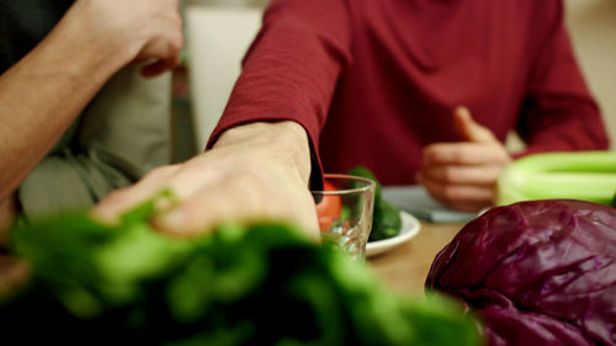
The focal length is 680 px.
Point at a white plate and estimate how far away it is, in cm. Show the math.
Pixel: (398, 239)
Edges: (366, 255), (418, 221)
Apparent span = √((418 − 366)² + (255 − 221)²) = 62 px
True span ≈ 8.2 cm
Distance = focal length × true span / apparent span = 680 × 8.2 / 62 = 89.9 cm
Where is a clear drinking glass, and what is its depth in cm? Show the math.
Pixel: (345, 212)
Edges: (343, 175), (351, 256)
Apparent span = √((351 − 343)² + (256 − 175)²) = 81 px
True span ≈ 8.3 cm
Distance = focal length × true span / apparent span = 680 × 8.3 / 81 = 69.7 cm
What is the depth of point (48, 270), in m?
0.388
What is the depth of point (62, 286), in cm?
38.8
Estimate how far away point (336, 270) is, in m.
0.390
